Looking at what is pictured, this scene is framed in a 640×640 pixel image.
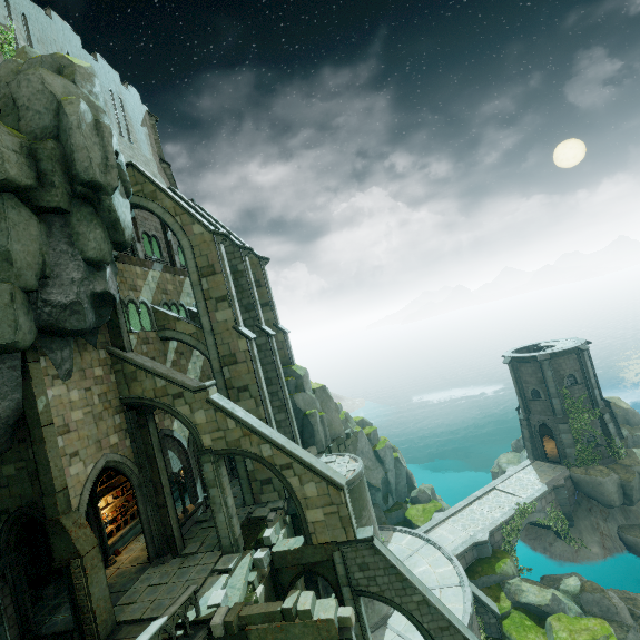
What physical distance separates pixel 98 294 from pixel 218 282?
688cm

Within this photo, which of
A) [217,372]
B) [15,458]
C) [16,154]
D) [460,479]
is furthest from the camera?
[460,479]

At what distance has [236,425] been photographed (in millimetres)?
16124

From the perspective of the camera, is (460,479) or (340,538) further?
(460,479)

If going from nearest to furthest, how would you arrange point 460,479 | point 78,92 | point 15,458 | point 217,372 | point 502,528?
point 15,458 < point 78,92 < point 217,372 < point 502,528 < point 460,479

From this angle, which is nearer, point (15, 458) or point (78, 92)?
point (15, 458)

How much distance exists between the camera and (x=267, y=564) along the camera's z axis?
1568 cm

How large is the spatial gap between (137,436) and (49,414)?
4.41 metres

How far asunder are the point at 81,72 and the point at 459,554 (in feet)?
112

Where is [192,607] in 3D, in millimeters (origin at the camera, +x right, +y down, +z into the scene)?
(-4702, 10524, 13137)

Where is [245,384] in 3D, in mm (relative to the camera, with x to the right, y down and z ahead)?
(-4300, 3708, 20462)

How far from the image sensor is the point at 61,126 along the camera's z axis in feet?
45.3

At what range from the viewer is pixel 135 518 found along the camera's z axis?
20.5m

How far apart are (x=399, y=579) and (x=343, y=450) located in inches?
549

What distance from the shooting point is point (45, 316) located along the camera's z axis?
13.2 meters

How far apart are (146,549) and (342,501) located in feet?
36.3

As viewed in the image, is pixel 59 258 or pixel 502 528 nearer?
pixel 59 258

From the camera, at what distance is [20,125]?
45.5 ft

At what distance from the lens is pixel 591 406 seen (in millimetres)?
30606

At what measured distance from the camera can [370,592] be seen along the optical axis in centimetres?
1535

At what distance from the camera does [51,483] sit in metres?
12.9

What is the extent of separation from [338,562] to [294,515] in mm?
5132

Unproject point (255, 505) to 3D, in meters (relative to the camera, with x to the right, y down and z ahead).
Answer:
(-3.66, 10.49, 20.21)
